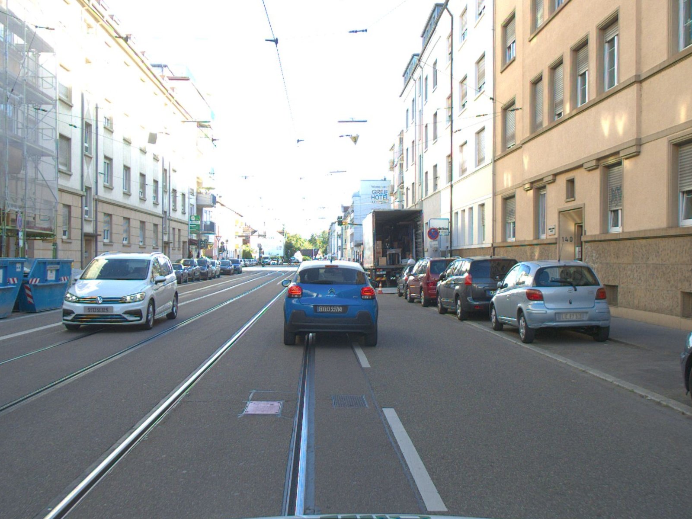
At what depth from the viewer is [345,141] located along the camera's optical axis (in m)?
25.3

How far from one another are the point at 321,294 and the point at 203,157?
6759cm

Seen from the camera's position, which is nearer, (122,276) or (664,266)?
(664,266)

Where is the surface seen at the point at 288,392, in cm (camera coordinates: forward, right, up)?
(812, -67, -147)

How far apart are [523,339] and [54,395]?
884 centimetres

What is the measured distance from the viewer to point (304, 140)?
2515 centimetres

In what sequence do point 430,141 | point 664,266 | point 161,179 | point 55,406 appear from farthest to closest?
1. point 161,179
2. point 430,141
3. point 664,266
4. point 55,406

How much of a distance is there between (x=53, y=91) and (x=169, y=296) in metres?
15.1

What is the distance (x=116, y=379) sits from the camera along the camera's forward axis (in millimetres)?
8846

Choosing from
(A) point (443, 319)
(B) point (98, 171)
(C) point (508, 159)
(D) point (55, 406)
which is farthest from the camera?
(B) point (98, 171)

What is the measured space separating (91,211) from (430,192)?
21613mm

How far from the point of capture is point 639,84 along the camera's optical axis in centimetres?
1647

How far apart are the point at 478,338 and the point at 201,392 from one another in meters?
7.23

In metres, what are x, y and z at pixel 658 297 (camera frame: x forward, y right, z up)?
(15.72, 7.00, -0.82)

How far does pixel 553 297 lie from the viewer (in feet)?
42.9

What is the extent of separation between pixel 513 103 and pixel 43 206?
61.5ft

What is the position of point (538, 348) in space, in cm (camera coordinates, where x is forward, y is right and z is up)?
(1240, 341, -150)

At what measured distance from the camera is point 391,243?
43861mm

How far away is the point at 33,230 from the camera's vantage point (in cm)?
2609

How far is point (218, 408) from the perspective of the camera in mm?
7146

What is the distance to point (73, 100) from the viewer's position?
35332 millimetres

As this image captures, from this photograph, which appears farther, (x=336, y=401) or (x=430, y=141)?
(x=430, y=141)

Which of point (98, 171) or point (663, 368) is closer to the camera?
point (663, 368)
